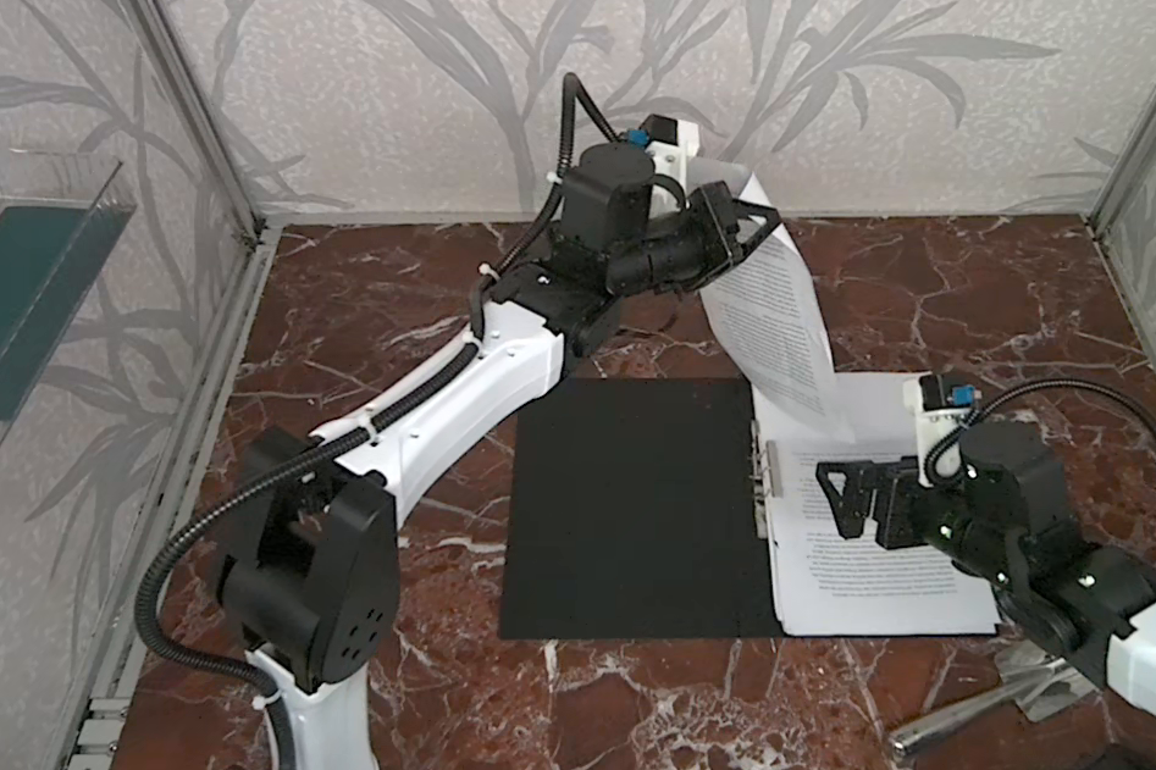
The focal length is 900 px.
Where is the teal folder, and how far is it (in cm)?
(685, 553), 93.0 cm
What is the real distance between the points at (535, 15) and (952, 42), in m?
0.50
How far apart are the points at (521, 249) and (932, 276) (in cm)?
68.8
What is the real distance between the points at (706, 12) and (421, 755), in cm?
82.9
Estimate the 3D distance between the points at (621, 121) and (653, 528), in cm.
51.7
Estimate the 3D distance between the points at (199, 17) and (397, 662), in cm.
74.3
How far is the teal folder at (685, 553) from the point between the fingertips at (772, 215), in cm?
36.7
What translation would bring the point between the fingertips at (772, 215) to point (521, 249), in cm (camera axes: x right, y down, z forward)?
-21.0, 3.7, -12.0
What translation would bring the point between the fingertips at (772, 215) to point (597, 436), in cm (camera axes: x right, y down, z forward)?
-16.6, 23.1, 20.7
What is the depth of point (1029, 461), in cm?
61.5
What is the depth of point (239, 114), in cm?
113.1
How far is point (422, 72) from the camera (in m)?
1.10
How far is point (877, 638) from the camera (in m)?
0.89
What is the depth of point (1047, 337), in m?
1.12
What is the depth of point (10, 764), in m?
0.82
